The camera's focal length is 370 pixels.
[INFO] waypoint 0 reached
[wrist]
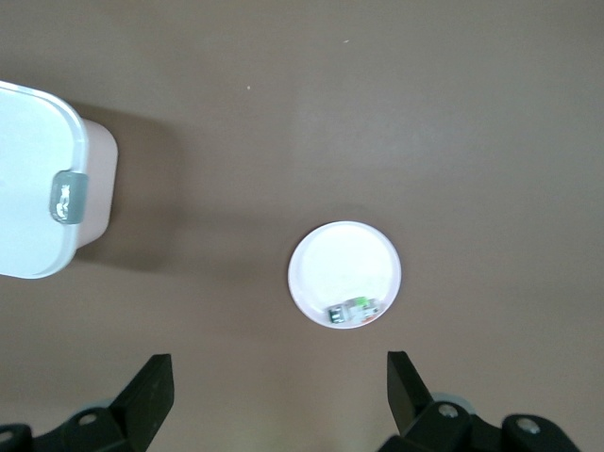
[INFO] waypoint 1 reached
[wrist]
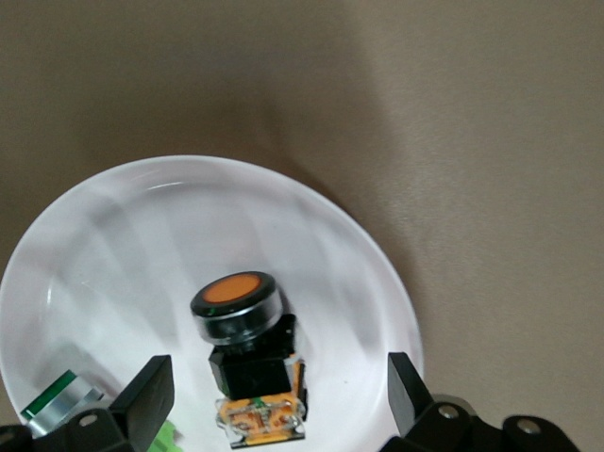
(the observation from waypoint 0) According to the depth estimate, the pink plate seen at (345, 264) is 24.3 inches from the camera.
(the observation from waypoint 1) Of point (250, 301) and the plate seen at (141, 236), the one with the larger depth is the plate seen at (141, 236).
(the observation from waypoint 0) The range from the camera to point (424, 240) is 24.1 inches.
